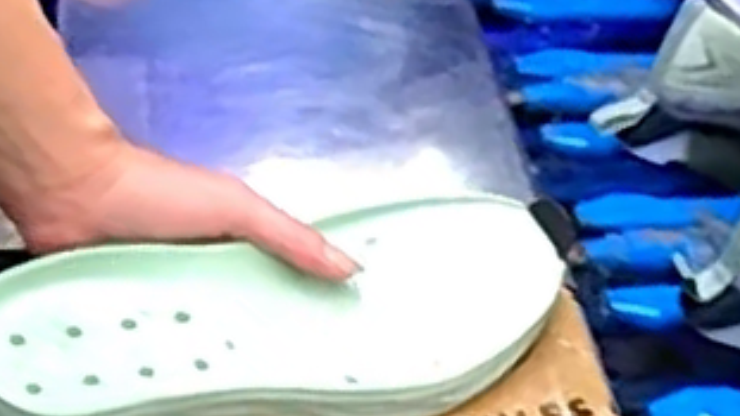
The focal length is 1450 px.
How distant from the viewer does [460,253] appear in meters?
0.622

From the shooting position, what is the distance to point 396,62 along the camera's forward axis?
0.787 metres

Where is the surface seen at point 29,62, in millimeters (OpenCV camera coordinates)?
(-126, -53, 539)

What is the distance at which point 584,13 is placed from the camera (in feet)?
3.010

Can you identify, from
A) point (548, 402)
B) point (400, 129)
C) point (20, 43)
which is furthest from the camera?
point (400, 129)

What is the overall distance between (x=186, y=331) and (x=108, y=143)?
0.079m

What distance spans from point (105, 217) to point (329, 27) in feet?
0.956

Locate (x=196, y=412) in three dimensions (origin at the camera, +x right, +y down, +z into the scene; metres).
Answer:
(-0.064, 0.075, 0.530)

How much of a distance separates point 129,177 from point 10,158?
0.148 ft

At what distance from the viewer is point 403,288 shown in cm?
61.1

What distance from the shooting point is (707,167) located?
0.772 meters

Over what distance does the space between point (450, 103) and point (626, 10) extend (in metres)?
0.212

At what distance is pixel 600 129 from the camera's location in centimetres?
77.9

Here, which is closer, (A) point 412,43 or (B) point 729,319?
(B) point 729,319

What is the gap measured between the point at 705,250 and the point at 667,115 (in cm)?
7.6

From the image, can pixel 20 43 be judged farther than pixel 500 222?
No

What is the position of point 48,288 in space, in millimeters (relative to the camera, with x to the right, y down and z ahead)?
(-123, 31, 555)

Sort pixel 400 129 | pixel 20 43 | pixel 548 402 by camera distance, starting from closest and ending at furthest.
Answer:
pixel 20 43
pixel 548 402
pixel 400 129

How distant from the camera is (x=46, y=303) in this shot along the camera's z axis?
55.3 centimetres

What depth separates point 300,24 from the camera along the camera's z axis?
0.830 m

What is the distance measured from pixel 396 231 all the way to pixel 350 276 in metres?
0.039

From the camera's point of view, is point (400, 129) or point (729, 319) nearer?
point (729, 319)

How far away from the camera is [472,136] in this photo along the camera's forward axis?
74.4cm
